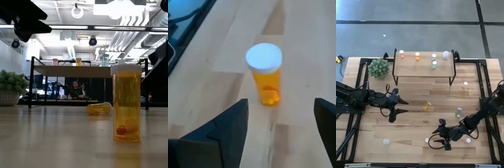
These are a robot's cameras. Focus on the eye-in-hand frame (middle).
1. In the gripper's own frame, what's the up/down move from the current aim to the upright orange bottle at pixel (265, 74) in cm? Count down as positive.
-1.5
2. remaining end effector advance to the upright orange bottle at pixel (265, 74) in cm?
1.8
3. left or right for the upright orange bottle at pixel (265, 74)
left
